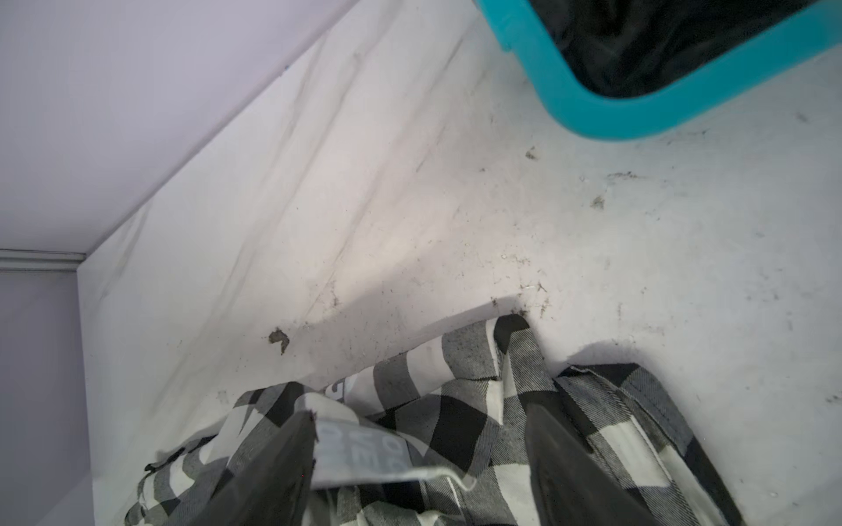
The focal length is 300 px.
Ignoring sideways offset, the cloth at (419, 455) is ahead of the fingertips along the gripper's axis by 0.068 metres.
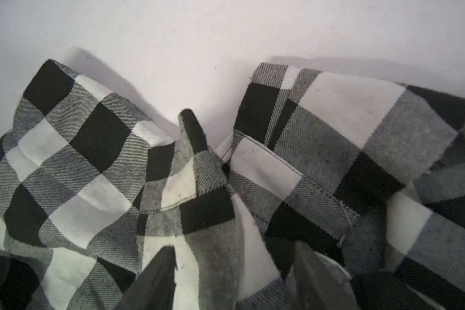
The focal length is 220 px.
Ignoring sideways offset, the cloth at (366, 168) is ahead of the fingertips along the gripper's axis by 0.029 metres.
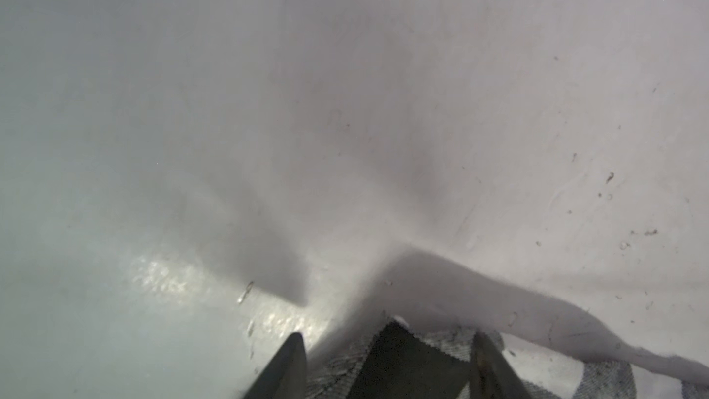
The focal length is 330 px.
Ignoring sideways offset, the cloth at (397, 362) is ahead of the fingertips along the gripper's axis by 0.012 metres.
